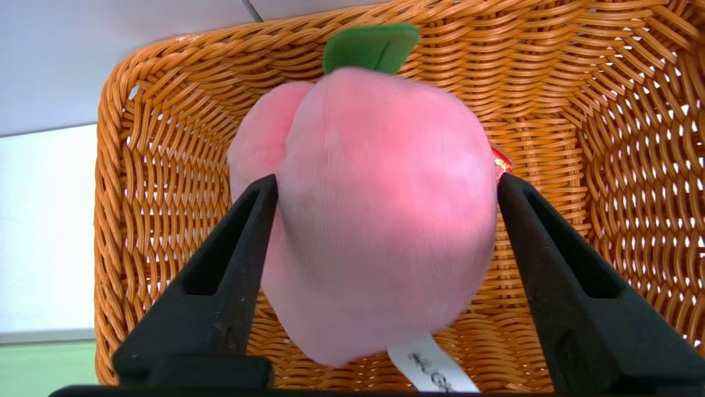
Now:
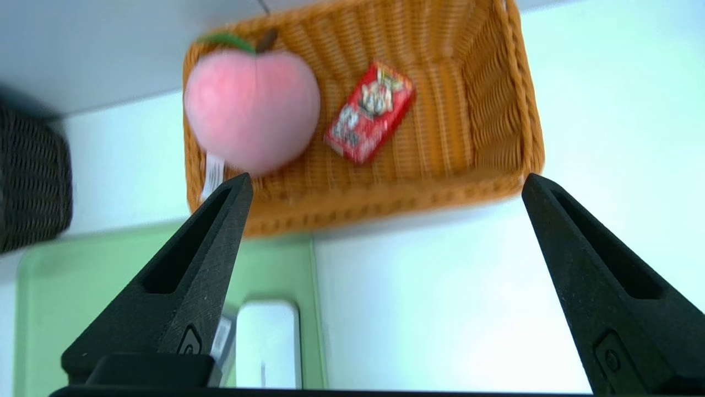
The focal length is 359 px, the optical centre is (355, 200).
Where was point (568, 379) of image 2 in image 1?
out of view
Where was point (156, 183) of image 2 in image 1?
[75, 263]
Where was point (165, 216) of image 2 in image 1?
[86, 321]
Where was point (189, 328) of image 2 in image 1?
on the gripper
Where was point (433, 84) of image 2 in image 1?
[525, 152]
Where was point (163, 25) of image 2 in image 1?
[59, 30]
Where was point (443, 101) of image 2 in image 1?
[541, 184]
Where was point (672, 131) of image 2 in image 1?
out of view
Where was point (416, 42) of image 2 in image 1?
[511, 86]
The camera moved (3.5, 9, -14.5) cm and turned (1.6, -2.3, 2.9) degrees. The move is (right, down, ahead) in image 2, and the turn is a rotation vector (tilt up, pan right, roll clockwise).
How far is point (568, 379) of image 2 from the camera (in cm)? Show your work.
Same point in image 1: out of view, so can't triangulate
Depth by eye ≈ 31.5 cm
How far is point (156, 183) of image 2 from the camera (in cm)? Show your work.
Same point in image 1: (75, 263)
Lens distortion: small
With the camera's turn undone = (75, 263) rotated by (-1.6, 2.3, -2.9) degrees = (100, 285)
Parallax in y = 285 − 183 = 102 px
Pixels from centre = 285 − 200 = 85 px
Depth = (focal length × move down − pixels from centre × move ahead) / parallax = (359 × 9 − 85 × (-14.5)) / 102 = (3231 − (-1232.5)) / 102 = 4463.5 / 102 = 43.8 cm
